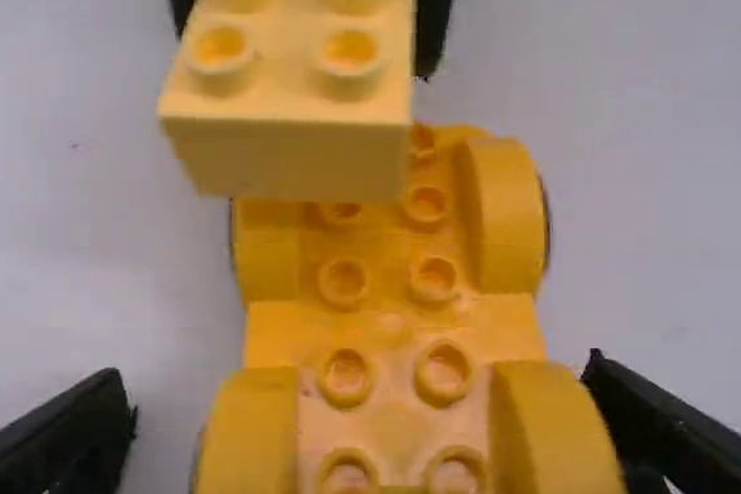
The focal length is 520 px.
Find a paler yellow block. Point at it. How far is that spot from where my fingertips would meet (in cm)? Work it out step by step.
Where the fingertips would meet: pixel (356, 392), depth ≈ 9.5 cm
Paler yellow block: pixel (285, 99), depth ≈ 6.5 cm
Forward = object depth − fingertip depth = 6.5 − 9.5 = -3.0 cm
Right of the fingertips ≈ -0.9 cm
Down from the fingertips ≈ -4.8 cm
Distance = √(forward² + right² + down²) = √((-3.0)² + (-0.9)² + (-4.8)²) = 5.7 cm
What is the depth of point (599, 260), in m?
0.119
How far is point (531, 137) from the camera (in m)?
0.140
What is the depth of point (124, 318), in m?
0.113
